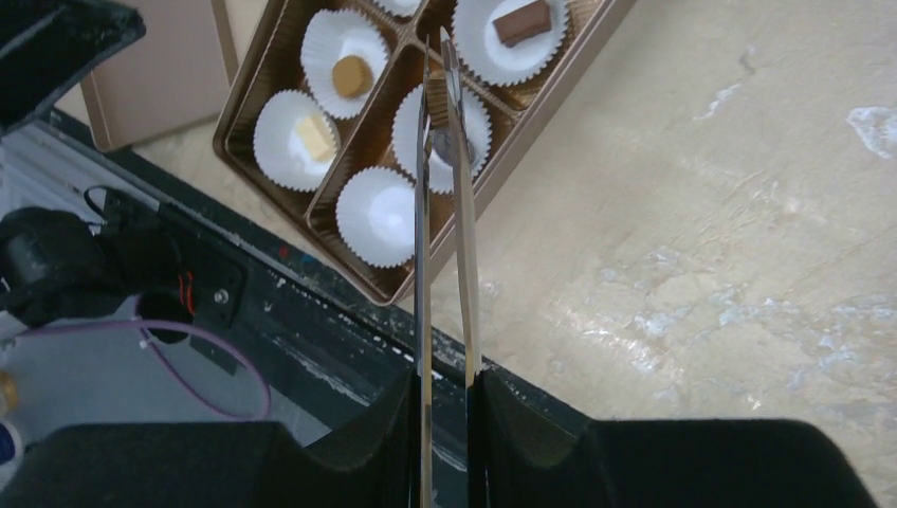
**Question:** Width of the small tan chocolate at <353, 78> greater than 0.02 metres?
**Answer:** Yes

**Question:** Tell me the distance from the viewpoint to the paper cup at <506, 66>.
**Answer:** 31.4 centimetres

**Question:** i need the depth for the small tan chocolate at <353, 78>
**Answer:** 34.4 centimetres

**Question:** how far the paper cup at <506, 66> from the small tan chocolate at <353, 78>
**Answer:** 11.5 centimetres

